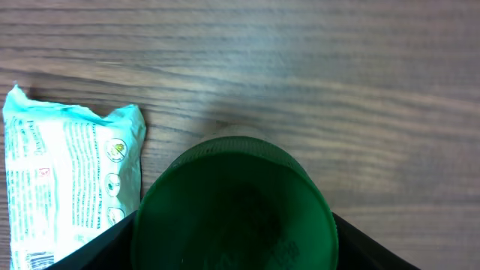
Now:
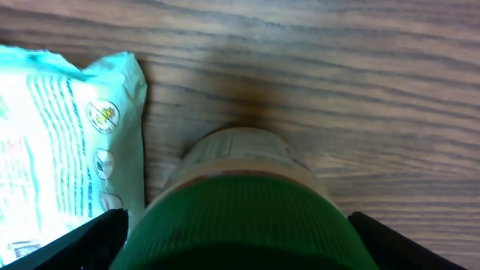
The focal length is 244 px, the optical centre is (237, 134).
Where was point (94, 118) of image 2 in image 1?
[109, 151]
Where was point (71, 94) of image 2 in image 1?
[94, 134]
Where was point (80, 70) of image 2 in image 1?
[101, 118]
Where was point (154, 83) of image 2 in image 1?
[150, 125]
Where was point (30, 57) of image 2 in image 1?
[63, 109]
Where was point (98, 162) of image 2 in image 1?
[109, 183]
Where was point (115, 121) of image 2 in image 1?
[124, 153]
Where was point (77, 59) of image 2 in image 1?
[94, 109]
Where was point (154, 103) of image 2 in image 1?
[150, 140]
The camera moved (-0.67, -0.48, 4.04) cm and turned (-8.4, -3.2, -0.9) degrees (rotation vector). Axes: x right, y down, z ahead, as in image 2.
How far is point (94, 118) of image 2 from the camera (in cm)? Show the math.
Match in image 1: (109, 151)
Lens distortion: small
Without the rotation = (109, 151) rotated by (8.4, 3.2, 0.9) degrees = (126, 113)
Parallax in x = 126 - 94 = 32 px
Pixels from centre = 126 - 237 = -111 px
Depth = (focal length · move right - pixels from centre · move ahead) / parallax = (244 · (-0.67) - (-111) · 4.04) / 32 = (-163.48 - (-448.44)) / 32 = 284.96 / 32 = 8.9 cm
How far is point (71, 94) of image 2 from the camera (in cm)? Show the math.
Match in image 1: (94, 134)
Lens distortion: small
Without the rotation = (94, 134) rotated by (8.4, 3.2, 0.9) degrees = (111, 96)
Parallax in x = 111 - 71 = 40 px
Pixels from centre = 111 - 237 = -126 px
Depth = (focal length · move right - pixels from centre · move ahead) / parallax = (244 · (-0.67) - (-126) · 4.04) / 40 = (-163.48 - (-509.04)) / 40 = 345.56 / 40 = 8.6 cm
